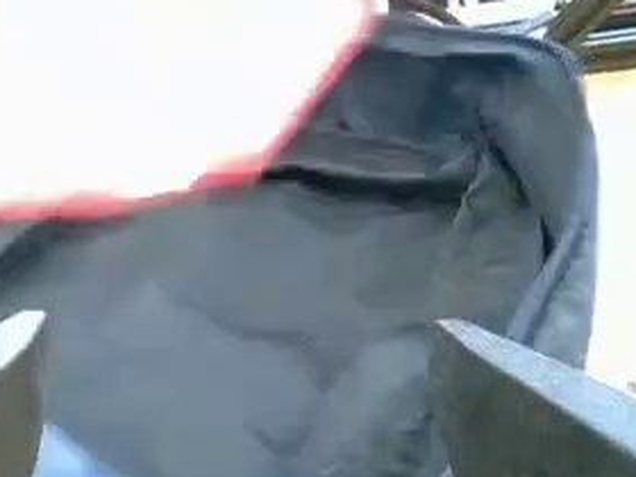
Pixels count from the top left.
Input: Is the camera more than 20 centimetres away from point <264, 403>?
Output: yep
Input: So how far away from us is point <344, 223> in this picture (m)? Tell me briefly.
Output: Along the camera's viewing axis, point <344, 223> is 0.386 metres out.
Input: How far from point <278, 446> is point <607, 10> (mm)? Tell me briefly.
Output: Between point <607, 10> and point <278, 446>, the distance is 399 millimetres.
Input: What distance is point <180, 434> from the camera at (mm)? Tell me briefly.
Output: Measured from the camera, point <180, 434> is 282 millimetres away.
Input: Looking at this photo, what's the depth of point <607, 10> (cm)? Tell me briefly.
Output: Looking through the camera, point <607, 10> is about 53.2 centimetres away.
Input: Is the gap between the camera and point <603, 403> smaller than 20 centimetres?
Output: yep
